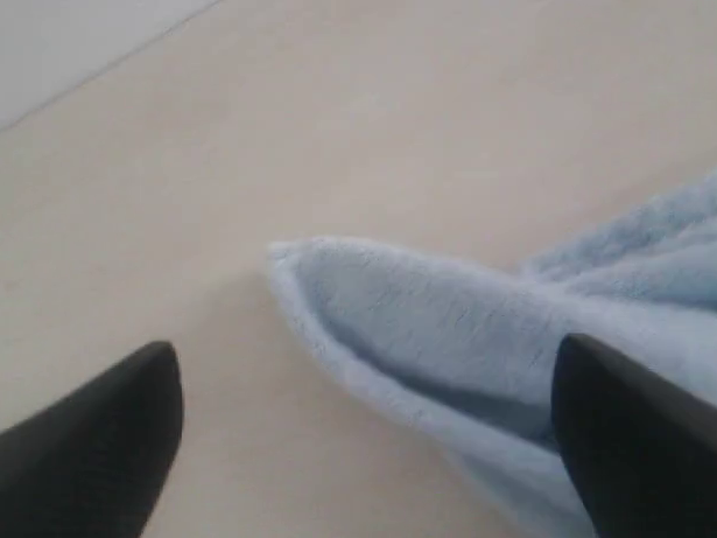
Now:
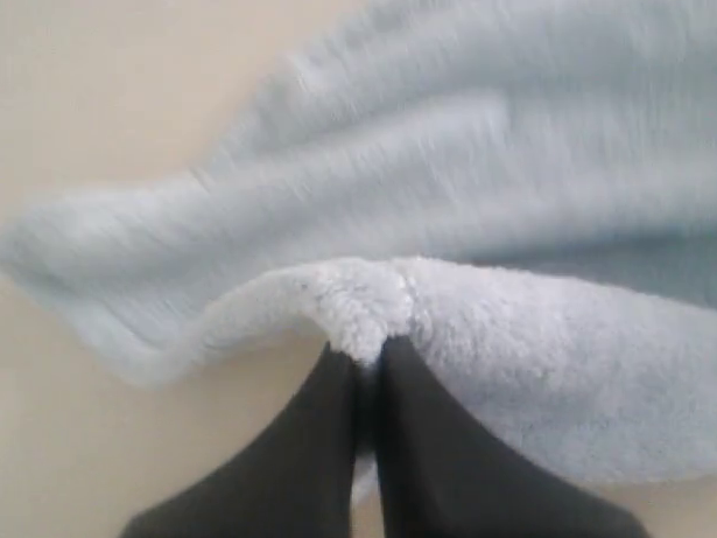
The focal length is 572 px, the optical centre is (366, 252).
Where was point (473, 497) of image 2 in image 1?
on the gripper
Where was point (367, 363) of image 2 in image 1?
moved
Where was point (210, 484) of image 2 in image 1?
on the gripper
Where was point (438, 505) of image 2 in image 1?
on the gripper
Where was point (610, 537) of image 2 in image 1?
on the gripper
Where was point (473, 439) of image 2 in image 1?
on the gripper
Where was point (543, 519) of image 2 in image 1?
on the gripper
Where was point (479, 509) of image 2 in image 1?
on the gripper
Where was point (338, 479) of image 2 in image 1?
on the gripper
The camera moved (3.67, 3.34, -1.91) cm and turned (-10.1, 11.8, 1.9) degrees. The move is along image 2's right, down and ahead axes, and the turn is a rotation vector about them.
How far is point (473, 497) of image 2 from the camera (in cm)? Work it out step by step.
In image 1: it moves with the camera, so can't triangulate
Depth: about 6.0 cm
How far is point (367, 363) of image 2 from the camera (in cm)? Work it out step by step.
In image 1: it moved, so can't triangulate
Depth: about 11.1 cm
